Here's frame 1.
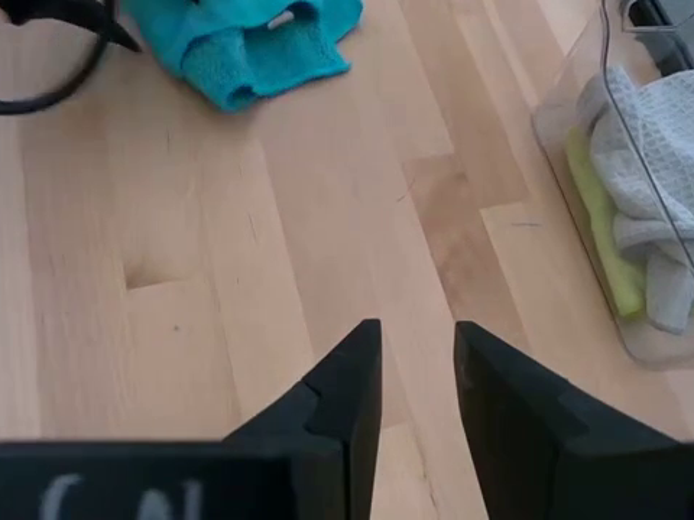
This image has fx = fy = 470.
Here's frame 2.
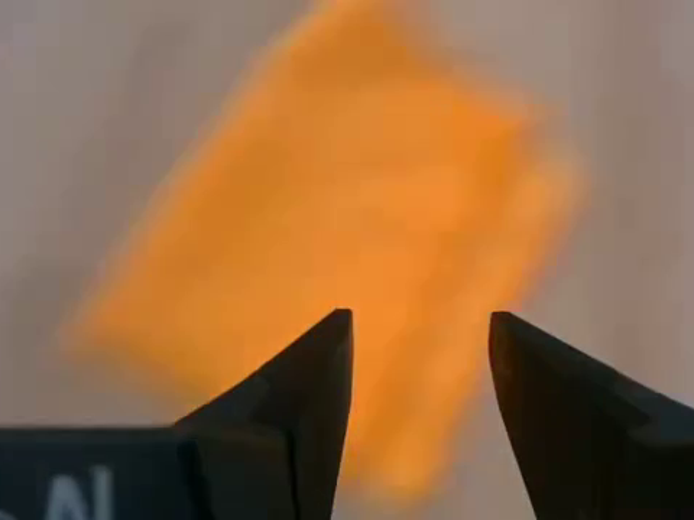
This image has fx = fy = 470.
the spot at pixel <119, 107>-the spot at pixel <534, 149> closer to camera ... the spot at pixel <119, 107>
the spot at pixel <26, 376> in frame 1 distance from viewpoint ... 261 mm
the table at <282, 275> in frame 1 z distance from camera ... 301 mm
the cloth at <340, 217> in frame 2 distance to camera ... 239 mm
